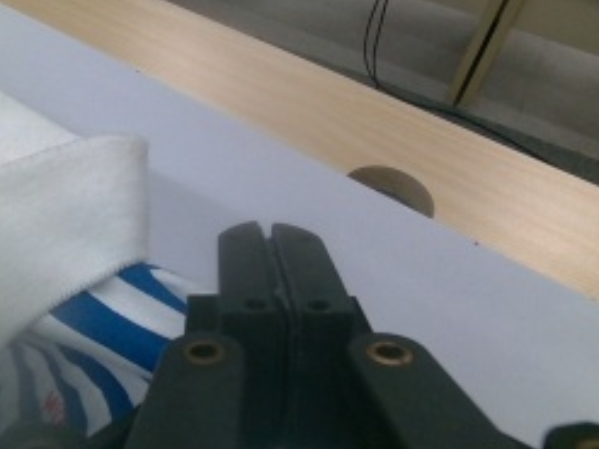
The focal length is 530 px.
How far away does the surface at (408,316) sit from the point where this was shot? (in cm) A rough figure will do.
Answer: 21
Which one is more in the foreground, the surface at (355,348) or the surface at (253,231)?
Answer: surface at (355,348)
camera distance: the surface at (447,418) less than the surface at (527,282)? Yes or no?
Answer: Yes
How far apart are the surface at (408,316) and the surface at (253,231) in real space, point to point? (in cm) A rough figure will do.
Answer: 12
